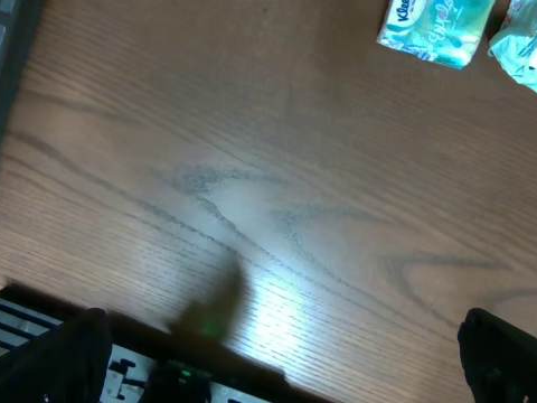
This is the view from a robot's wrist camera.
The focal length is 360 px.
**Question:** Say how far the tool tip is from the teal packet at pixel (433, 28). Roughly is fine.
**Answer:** The teal packet at pixel (433, 28) is 265 millimetres away.

